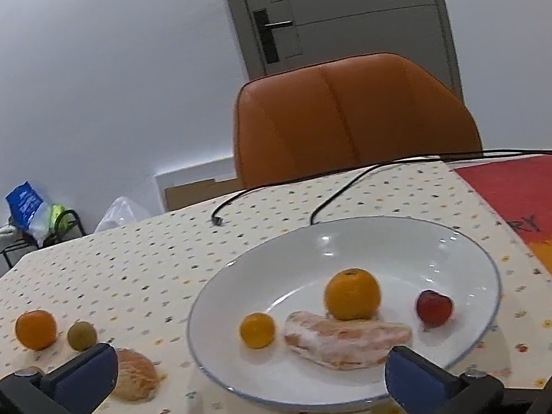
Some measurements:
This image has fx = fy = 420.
Q: Suppose a robot must pull the white plate at (470,343), not push it, so it lines up with the image centre. Which side of the white plate at (470,343) should the gripper hold, right or left?
A: Left
Q: To crop the peeled pale segment out of this picture while leaving the small red fruit at (434,308) in, which edge, left or right, should the crop come from?
A: Left
Q: If the peeled pale segment were knocked directly away from the small orange fruit at (257,330), would it slide toward the right or left edge of the picture?
A: Right
